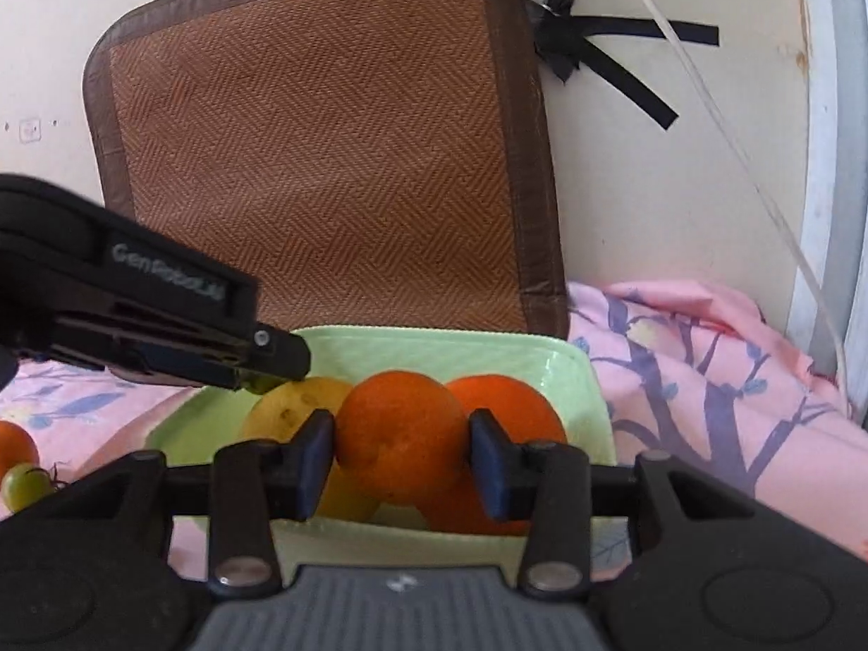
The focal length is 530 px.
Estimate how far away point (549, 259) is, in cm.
39.2
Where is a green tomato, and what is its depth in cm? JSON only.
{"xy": [27, 485], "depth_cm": 19.4}
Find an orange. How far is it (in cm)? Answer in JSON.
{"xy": [400, 424], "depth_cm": 12.9}
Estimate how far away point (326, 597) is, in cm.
5.3
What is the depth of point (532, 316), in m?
0.395
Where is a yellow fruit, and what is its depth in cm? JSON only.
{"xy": [282, 412], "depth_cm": 18.5}
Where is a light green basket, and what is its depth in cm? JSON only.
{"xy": [345, 351], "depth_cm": 30.9}
